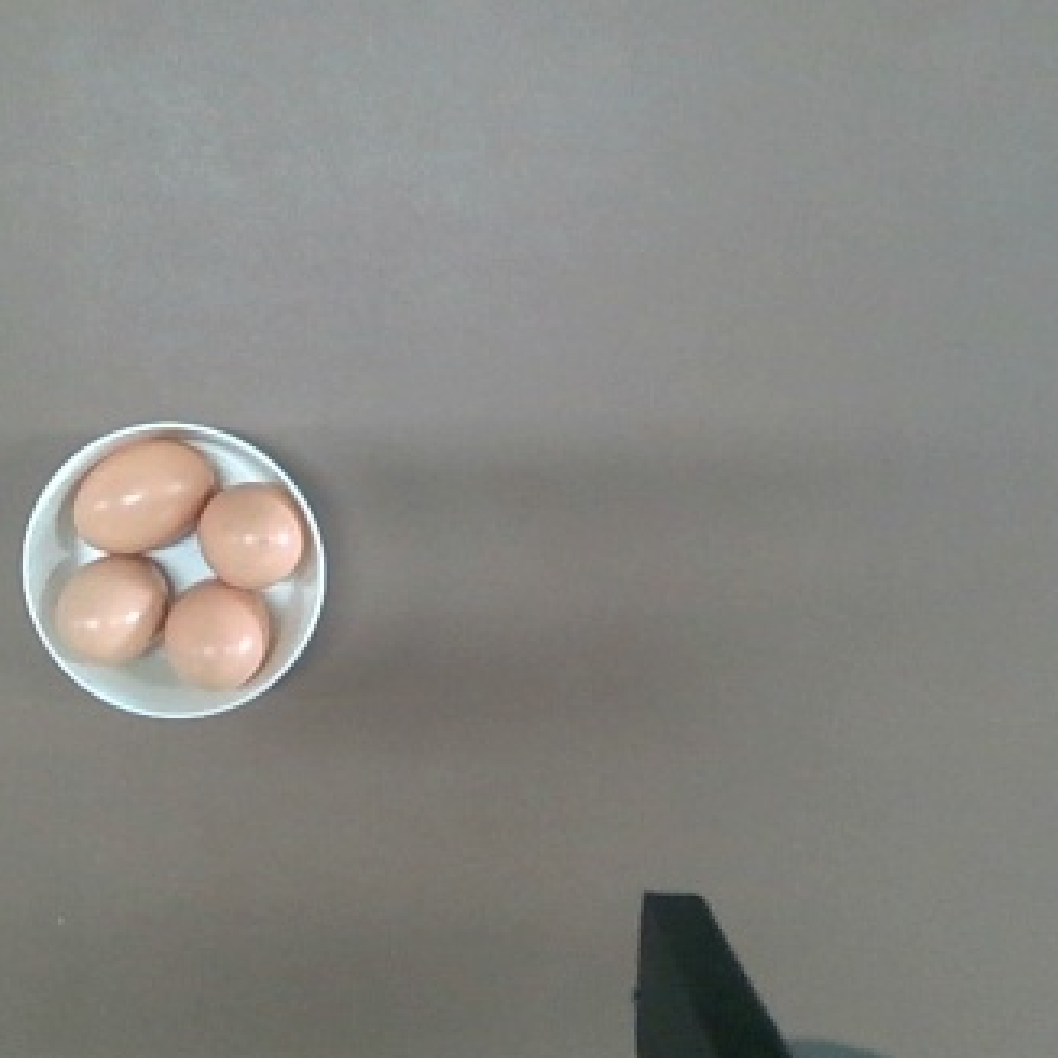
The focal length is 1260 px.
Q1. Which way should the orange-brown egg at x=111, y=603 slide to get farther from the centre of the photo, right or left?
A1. Left.

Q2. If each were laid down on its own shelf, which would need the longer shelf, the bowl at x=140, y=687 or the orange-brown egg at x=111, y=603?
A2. The bowl.

